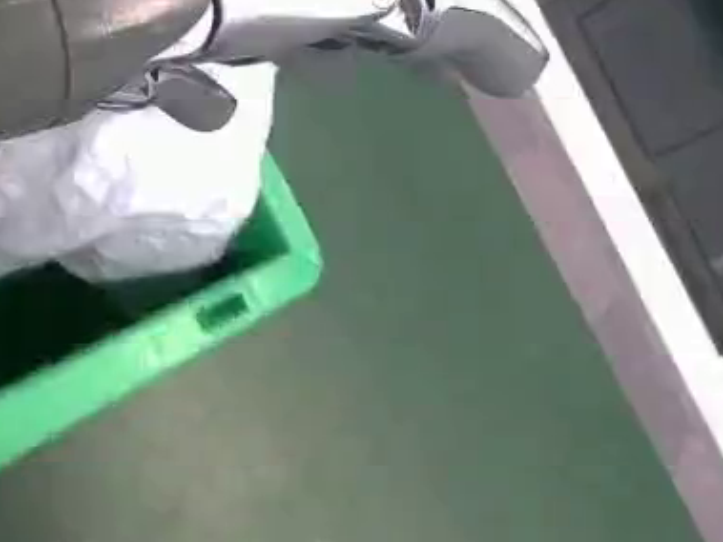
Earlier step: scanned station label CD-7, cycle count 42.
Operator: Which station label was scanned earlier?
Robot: Station label CD-7
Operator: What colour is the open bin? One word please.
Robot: Green
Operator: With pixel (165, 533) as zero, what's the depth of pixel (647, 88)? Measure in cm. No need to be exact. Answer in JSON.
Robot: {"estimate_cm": 212}
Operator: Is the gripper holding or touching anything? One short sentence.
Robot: It seems to be at or touching a white, crinkled bag-like item, but I can't tell if it has a firm grip.
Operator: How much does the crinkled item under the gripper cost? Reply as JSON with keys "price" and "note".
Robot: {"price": null, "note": "can't tell the price from the photo"}
